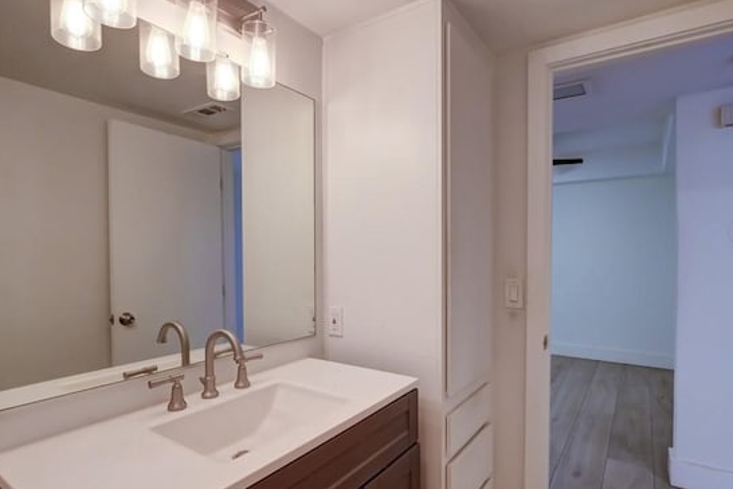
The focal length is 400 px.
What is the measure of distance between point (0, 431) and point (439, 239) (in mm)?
1264

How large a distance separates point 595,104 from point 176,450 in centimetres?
286

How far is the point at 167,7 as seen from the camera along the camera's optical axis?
4.00 ft

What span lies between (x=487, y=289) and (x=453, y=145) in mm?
686

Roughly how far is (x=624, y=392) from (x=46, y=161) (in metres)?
4.47

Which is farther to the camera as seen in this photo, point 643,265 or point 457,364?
point 643,265

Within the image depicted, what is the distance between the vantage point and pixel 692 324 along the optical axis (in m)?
2.25

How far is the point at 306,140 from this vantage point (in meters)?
1.69

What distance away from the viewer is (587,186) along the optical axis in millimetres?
4933

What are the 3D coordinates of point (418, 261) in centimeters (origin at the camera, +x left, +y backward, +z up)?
(-19, -145, -6)

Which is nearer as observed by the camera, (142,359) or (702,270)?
(142,359)

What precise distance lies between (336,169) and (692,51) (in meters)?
1.75

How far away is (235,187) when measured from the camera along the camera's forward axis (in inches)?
58.7

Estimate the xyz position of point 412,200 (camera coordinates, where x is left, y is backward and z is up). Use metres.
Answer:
(-0.17, -1.47, 0.16)

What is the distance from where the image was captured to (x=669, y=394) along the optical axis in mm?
3632

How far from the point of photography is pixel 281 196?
1.64 m

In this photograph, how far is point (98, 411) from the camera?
39.9 inches

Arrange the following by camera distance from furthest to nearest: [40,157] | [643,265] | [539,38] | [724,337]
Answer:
[643,265], [724,337], [539,38], [40,157]

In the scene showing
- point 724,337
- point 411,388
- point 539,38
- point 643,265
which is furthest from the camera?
point 643,265

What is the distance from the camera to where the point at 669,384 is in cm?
389

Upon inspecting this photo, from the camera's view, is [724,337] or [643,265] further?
[643,265]

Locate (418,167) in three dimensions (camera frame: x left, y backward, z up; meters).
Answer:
(-0.19, -1.46, 0.28)

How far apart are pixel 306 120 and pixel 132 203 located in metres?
0.78
